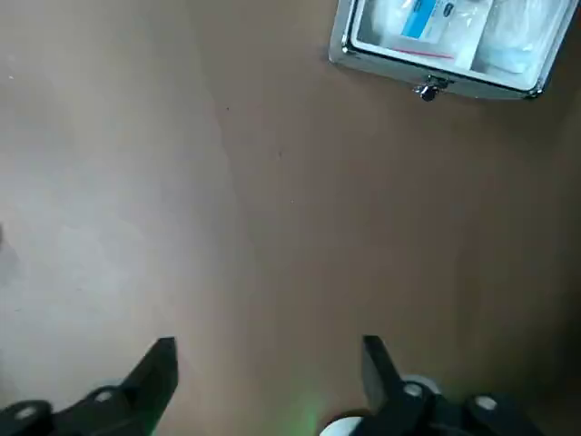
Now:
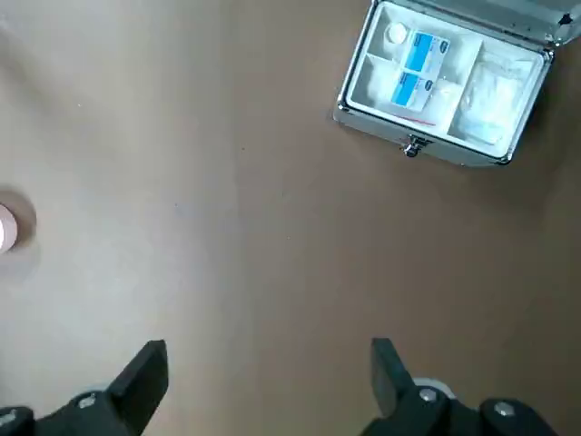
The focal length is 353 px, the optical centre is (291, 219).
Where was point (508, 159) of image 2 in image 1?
[538, 91]
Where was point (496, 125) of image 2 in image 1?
[523, 50]
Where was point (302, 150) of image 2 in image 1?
[297, 101]
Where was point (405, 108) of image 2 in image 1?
[418, 41]
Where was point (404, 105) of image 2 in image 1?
[417, 38]
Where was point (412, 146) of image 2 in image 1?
[429, 88]
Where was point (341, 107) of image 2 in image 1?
[346, 50]
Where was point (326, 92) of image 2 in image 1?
[318, 26]
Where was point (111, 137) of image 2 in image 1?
[66, 113]
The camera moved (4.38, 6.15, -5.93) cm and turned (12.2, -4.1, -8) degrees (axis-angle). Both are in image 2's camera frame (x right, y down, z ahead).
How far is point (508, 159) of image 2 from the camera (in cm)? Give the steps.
Match in image 1: (538, 91)
Lens distortion: small
Corrected for the turn = (538, 91) rotated by (-12.2, 4.1, 8) degrees = (576, 203)
Parallax in x = 576 - 508 = 68 px
Pixels from centre = 576 - 291 = 285 px
Depth = (focal length * move right - pixels from centre * move ahead) / parallax = (353 * 4.38 - 285 * (-5.93)) / 68 = (1546.14 - (-1690.05)) / 68 = 3236.19 / 68 = 47.6 cm
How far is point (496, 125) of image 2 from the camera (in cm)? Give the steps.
Match in image 1: (523, 50)
Lens distortion: small
Corrected for the turn = (523, 50) rotated by (-12.2, 4.1, 8) degrees = (560, 163)
Parallax in x = 560 - 496 = 64 px
Pixels from centre = 560 - 291 = 269 px
Depth = (focal length * move right - pixels from centre * move ahead) / parallax = (353 * 4.38 - 269 * (-5.93)) / 64 = (1546.14 - (-1595.17)) / 64 = 3141.31 / 64 = 49.1 cm
